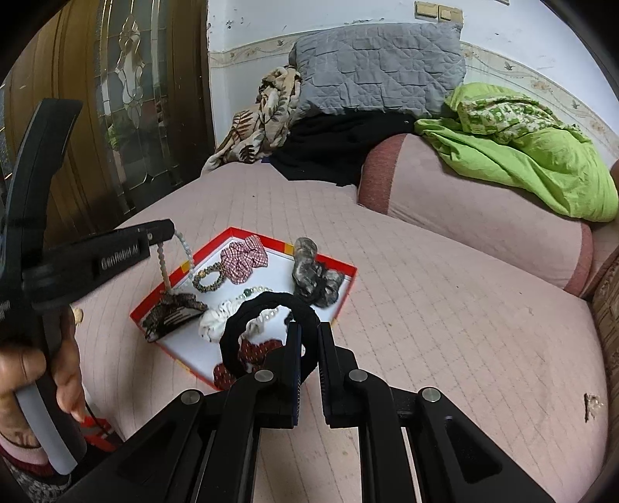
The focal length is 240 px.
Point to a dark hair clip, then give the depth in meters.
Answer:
[173,312], 0.265 meters

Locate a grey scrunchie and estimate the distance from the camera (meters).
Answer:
(313, 274), 0.320 meters

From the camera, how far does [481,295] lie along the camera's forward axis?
368 millimetres

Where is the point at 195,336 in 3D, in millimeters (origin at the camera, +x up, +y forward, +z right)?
(-96, 297, -153)

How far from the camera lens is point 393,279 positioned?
1.324 feet

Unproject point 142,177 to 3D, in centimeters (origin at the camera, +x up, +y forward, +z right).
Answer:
(40.7, 83.4, -73.4)

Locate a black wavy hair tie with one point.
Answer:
(236,340)

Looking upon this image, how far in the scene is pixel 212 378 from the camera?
254 mm

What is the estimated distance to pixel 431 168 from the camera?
1.665ft

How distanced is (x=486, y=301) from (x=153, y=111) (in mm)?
1319

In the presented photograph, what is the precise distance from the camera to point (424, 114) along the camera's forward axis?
53.4 centimetres

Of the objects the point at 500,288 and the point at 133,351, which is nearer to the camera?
the point at 133,351

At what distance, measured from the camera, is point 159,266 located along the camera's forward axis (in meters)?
0.411

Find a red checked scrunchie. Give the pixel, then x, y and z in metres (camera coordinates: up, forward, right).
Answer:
[243, 259], at (0.014, 0.378, -0.100)

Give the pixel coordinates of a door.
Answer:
[115, 116]

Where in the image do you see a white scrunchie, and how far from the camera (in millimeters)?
(216,319), 280 millimeters

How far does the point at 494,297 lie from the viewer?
36.4 centimetres

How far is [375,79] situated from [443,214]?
1.484 ft

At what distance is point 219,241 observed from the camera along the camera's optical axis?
43.9 centimetres

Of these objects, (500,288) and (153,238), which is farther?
(500,288)

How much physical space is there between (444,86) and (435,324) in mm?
647

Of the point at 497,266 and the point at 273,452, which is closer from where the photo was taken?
the point at 273,452

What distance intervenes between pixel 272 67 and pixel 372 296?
41.03 inches
